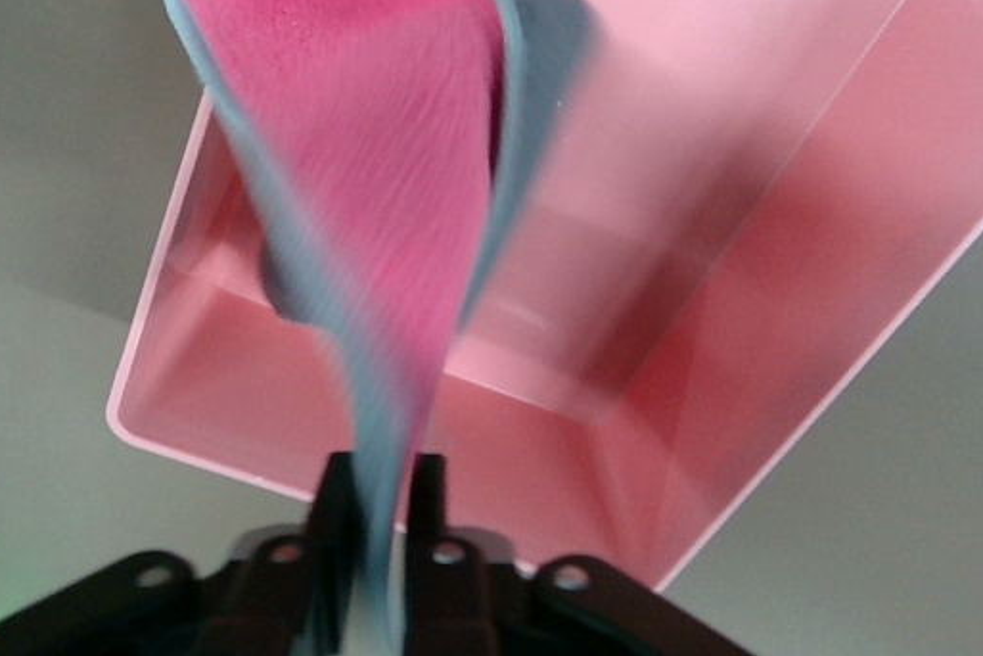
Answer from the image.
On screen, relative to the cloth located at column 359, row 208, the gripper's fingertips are lower.
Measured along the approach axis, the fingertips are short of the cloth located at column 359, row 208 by 17 mm.
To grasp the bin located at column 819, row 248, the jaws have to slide right.
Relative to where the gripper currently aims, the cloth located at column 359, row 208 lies 8 mm left and 63 mm up.
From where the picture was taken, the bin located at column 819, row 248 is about 297 mm away.
